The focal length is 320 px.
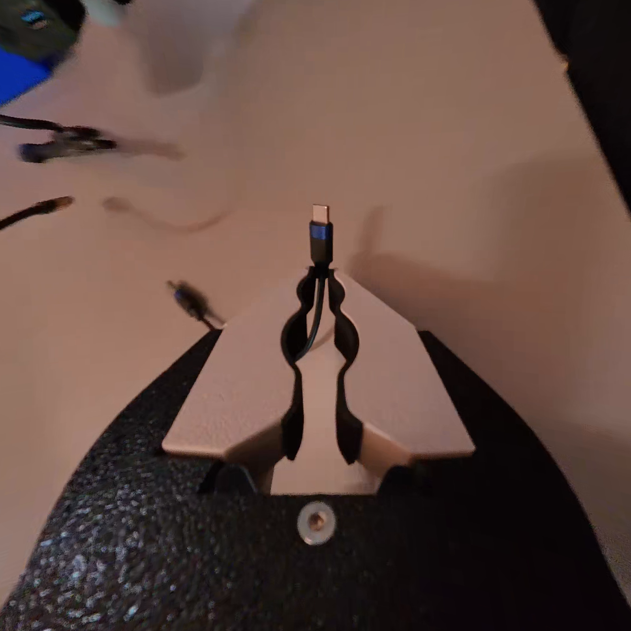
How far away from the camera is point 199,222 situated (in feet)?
0.732

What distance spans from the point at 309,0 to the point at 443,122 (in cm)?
12.2

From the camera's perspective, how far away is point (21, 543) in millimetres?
274

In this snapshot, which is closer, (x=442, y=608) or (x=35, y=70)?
(x=442, y=608)

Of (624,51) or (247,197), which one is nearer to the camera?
(624,51)

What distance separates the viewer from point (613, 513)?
15.4 cm

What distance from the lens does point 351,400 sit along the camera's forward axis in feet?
0.247

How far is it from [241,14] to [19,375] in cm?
33.2

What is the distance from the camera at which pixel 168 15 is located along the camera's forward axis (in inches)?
9.02

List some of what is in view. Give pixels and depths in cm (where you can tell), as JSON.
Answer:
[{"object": "cable plug", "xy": [321, 237]}, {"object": "worktop", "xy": [412, 130], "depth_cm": 17.9}]

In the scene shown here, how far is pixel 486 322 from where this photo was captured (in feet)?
0.556

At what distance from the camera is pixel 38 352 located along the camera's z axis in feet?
0.885

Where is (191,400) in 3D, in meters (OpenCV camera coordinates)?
(-0.029, 0.020, 0.075)

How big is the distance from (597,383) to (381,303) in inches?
5.13

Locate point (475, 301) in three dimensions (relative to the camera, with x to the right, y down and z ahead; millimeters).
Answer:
(87, -8, 171)

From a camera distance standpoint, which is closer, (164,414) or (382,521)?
(382,521)

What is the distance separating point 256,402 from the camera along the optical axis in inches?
2.96

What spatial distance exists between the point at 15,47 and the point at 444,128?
229 mm
